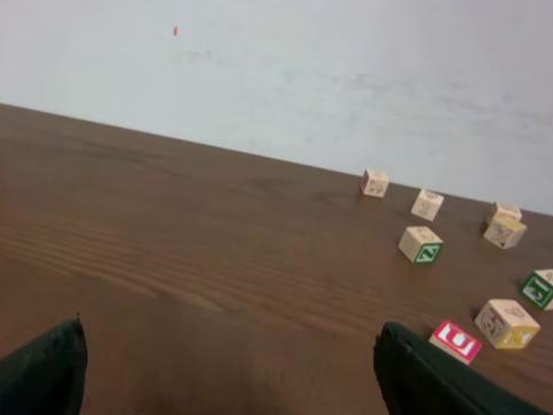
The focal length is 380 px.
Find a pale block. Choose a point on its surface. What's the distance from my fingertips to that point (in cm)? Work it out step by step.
Where the fingertips would meet: pixel (228, 340), depth ~ 9.5 cm
Pale block: pixel (509, 327), depth ~ 31.6 cm
Ahead = object depth - fingertip depth = 31.6 - 9.5 = 22.1 cm
Right of the fingertips ~ 23.8 cm
Down from the fingertips ~ 6.9 cm
Total distance = sqrt(ahead**2 + right**2 + down**2) = sqrt(22.1**2 + 23.8**2 + 6.9**2) = 33.2 cm
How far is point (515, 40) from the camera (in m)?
0.471
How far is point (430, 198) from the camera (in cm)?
50.2
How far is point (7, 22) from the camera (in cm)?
56.8
